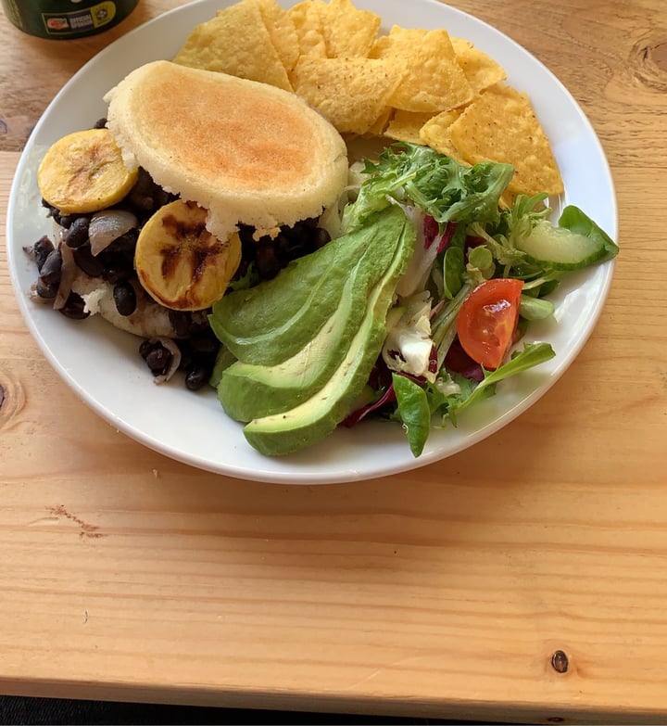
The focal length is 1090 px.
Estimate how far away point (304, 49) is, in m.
0.54
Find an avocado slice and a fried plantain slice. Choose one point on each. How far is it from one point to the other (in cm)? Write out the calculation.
Avocado slice: pixel (346, 371), depth ≈ 44.2 cm
Fried plantain slice: pixel (184, 258), depth ≈ 47.3 cm
Offset in the image plane ≈ 8.5 cm
Depth offset = 47.3 − 44.2 = 3.1 cm
Distance = √(offset in the image plane² + depth offset²) = √(8.5² + 3.1²) = 9.0 cm
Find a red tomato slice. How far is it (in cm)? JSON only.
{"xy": [489, 321], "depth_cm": 45.6}
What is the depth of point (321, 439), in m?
0.44
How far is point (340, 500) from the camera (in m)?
0.46
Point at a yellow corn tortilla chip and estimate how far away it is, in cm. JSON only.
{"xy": [508, 139], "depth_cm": 50.7}
